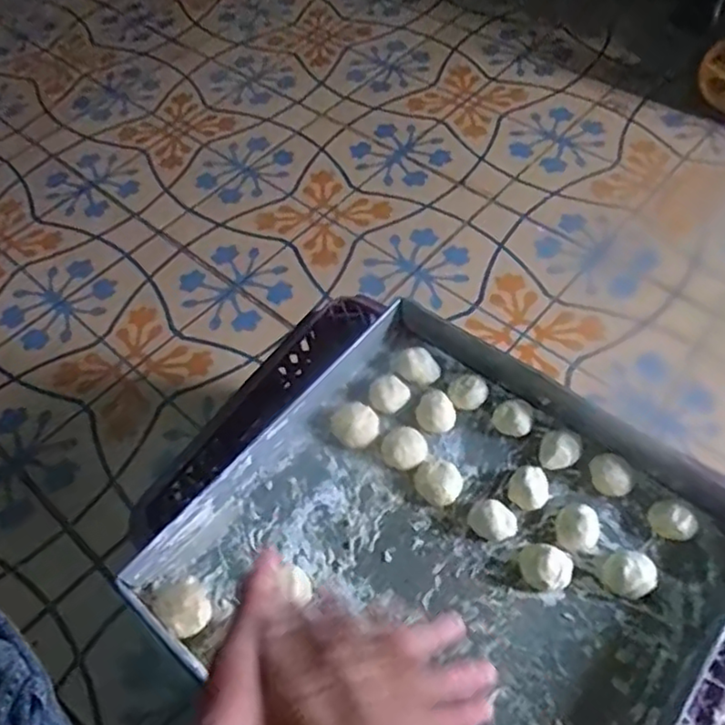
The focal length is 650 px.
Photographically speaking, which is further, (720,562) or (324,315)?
(324,315)

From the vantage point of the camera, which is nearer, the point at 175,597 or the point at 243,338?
the point at 175,597

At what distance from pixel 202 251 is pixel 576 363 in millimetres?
753

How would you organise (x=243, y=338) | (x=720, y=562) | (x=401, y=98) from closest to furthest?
(x=720, y=562)
(x=243, y=338)
(x=401, y=98)

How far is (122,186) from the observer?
139.0cm

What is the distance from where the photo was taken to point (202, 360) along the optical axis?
3.751ft

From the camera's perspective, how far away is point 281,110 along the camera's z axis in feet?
4.940

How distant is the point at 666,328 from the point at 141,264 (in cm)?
99.8

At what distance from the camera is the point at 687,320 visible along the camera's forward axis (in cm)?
115.3

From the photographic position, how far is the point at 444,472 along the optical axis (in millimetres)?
702

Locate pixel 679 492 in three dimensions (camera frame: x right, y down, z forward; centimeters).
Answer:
(32.7, 13.4, 66.5)

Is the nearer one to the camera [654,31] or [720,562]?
[720,562]

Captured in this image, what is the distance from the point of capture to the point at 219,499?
680 millimetres

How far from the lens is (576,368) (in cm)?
110.7

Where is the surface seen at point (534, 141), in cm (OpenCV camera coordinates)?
(37.6, -48.4, 141.4)

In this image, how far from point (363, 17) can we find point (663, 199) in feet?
3.206

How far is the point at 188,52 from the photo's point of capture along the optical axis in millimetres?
1696

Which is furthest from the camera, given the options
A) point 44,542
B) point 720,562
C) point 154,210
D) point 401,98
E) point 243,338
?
point 401,98

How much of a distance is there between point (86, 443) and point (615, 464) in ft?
2.669

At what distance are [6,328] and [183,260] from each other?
13.85 inches

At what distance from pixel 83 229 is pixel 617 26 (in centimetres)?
131.5

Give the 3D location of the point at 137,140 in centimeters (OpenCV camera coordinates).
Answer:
(-52.6, -51.8, 150.7)

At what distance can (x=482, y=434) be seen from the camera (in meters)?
0.727
